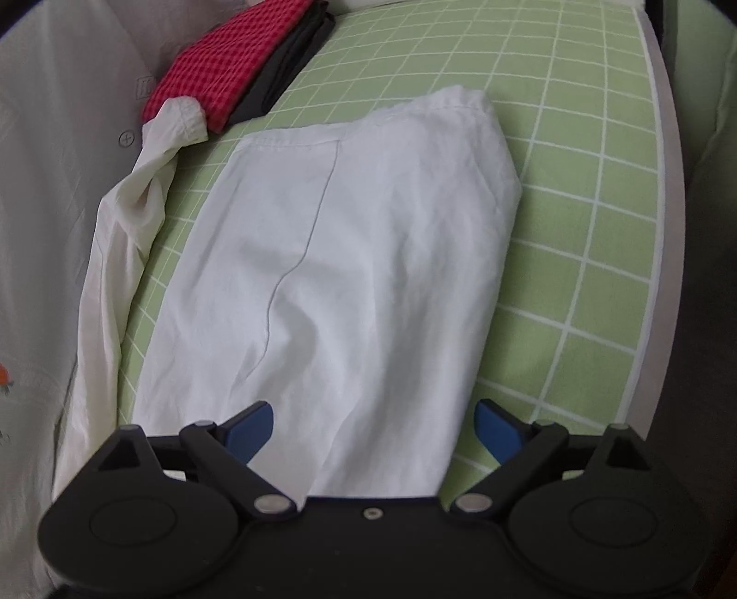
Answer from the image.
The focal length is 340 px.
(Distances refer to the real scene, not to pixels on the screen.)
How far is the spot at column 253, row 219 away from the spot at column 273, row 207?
2.1 cm
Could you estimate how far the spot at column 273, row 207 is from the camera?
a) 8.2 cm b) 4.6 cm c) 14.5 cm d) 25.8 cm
d)
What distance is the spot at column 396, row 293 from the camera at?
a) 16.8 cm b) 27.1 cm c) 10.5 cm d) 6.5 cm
a)
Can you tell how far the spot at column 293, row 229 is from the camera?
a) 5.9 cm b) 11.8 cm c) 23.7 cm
c)
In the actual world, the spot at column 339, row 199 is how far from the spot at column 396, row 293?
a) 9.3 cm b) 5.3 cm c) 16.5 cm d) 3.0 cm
a)
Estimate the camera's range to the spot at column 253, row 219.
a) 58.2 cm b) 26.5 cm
b)
